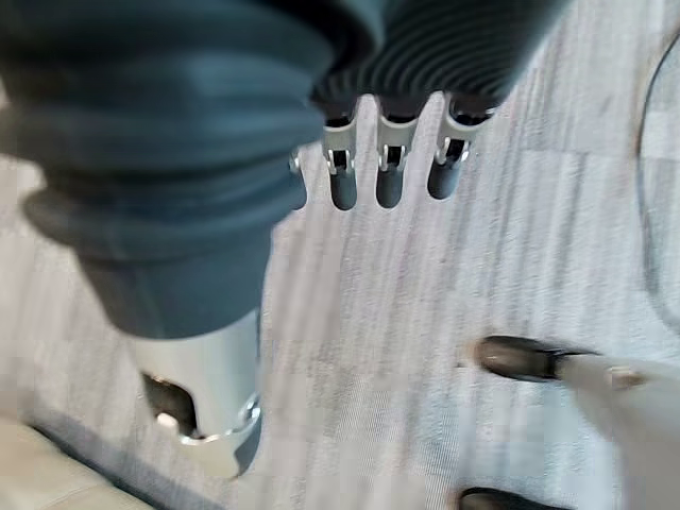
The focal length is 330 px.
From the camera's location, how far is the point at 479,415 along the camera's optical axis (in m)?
0.573

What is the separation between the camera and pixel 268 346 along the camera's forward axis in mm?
722

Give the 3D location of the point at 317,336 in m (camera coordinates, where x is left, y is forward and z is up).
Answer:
(0.016, 0.687, -0.129)

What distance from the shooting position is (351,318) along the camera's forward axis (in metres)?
0.667

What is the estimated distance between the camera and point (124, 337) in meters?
0.067

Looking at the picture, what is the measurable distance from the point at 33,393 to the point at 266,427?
760 millimetres

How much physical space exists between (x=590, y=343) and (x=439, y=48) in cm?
63.4

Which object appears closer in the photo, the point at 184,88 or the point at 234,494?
the point at 184,88

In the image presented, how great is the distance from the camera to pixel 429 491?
58.3cm

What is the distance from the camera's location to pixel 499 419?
564 mm

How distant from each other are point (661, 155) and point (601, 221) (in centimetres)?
13.9

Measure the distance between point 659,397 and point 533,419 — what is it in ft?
1.033

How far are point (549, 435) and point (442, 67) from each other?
25.42 inches

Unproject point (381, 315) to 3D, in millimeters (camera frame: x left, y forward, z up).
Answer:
(-110, 648, -81)

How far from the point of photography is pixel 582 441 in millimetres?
522

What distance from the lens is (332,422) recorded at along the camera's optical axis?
0.653m

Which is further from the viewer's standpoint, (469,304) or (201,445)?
(469,304)

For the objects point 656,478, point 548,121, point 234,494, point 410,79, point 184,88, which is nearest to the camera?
point 184,88

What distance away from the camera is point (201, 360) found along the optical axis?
2.41 inches

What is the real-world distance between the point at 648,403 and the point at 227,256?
37.4cm

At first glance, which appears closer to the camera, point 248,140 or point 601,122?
point 248,140

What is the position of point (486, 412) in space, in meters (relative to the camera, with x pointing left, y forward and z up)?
(-0.272, 0.571, -0.235)

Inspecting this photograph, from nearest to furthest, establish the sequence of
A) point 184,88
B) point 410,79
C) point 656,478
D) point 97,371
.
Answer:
point 184,88 < point 410,79 < point 656,478 < point 97,371
